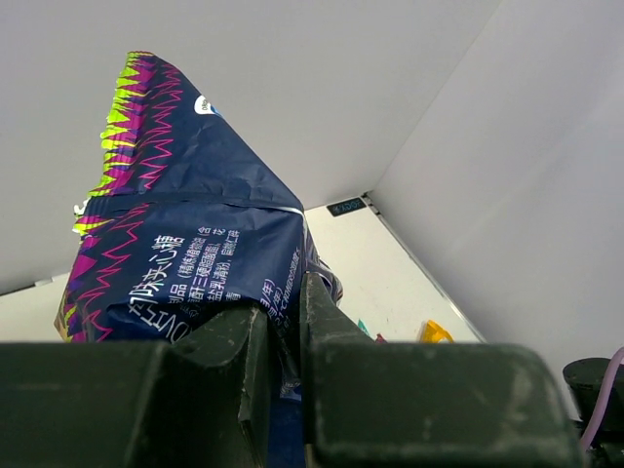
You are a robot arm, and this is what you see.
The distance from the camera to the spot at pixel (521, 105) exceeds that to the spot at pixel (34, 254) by 134 millimeters.
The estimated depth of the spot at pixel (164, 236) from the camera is 121 millimeters.
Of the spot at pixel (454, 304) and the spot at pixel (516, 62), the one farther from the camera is the spot at pixel (454, 304).
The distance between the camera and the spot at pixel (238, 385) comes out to 69 millimeters.
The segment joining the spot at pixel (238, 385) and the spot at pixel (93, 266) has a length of 74 millimeters.
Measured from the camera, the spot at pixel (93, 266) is 117 millimeters away.
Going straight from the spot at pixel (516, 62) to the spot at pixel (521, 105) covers 73 millimeters.
